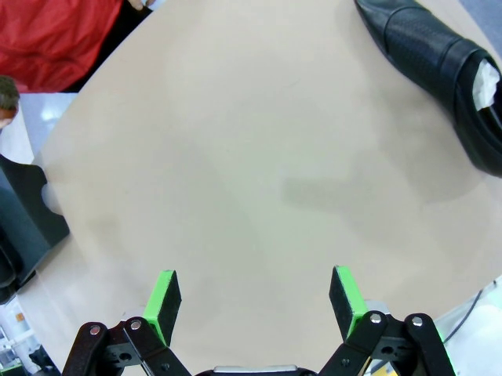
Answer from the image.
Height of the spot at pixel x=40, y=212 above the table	5.0 cm.
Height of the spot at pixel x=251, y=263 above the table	0.0 cm.
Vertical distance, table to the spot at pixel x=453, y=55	8.7 cm.
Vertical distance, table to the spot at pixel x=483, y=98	7.1 cm.
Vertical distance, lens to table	33.4 cm.
